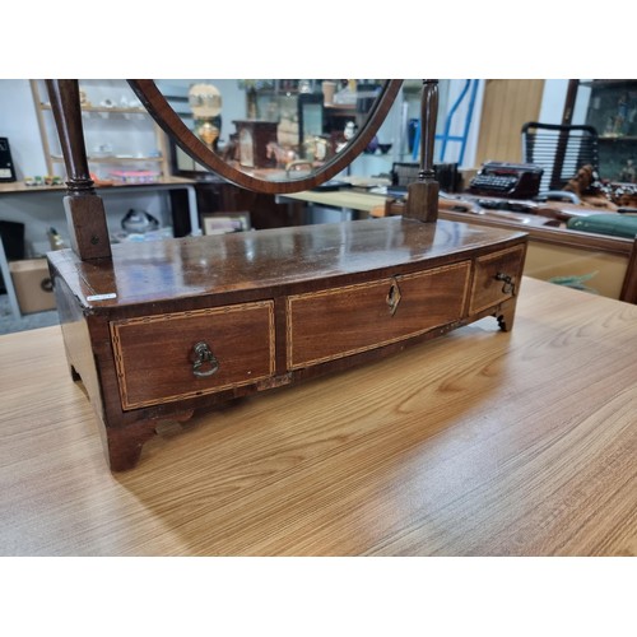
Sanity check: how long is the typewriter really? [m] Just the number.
0.30
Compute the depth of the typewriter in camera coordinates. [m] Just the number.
2.74
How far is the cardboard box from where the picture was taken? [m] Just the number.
3.22
